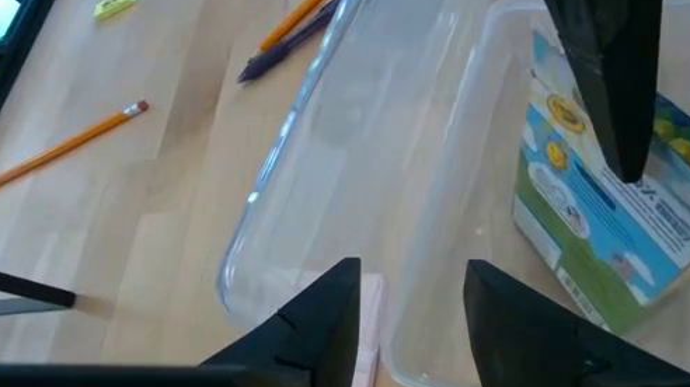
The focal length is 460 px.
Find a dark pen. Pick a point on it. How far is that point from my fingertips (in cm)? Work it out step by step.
Where the fingertips would meet: pixel (415, 280), depth ≈ 11.0 cm
Dark pen: pixel (264, 62), depth ≈ 35.1 cm
Forward = object depth - fingertip depth = 35.1 - 11.0 = 24.1 cm
Right of the fingertips ≈ -9.4 cm
Down from the fingertips ≈ -12.7 cm
Total distance = sqrt(forward^2 + right^2 + down^2) = sqrt(24.1^2 + (-9.4)^2 + (-12.7)^2) = 28.8 cm
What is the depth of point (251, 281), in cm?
27.4
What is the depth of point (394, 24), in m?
0.330
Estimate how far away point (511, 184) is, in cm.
24.7
